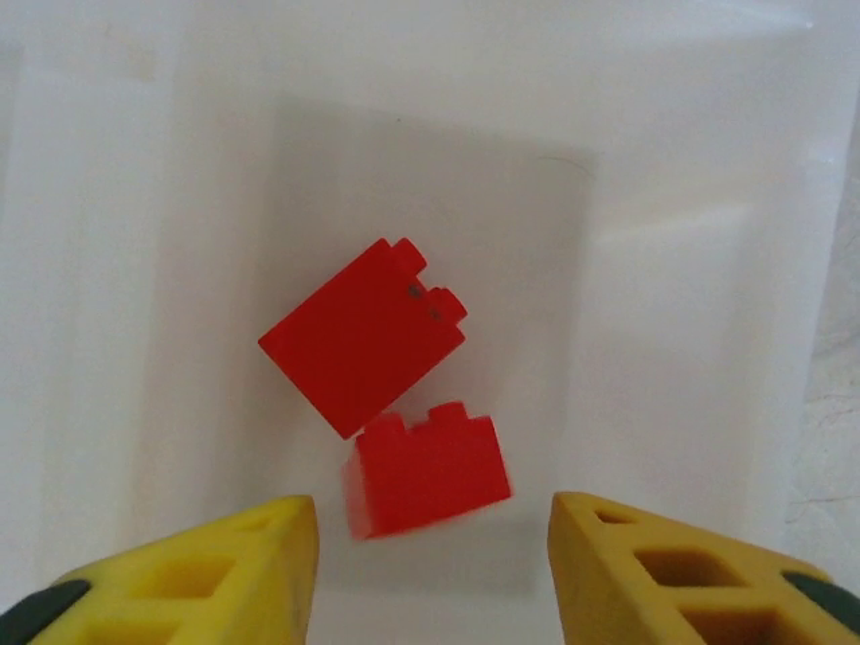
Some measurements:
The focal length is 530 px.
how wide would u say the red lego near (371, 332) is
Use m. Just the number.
0.038

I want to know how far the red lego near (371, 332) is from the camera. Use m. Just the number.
0.124

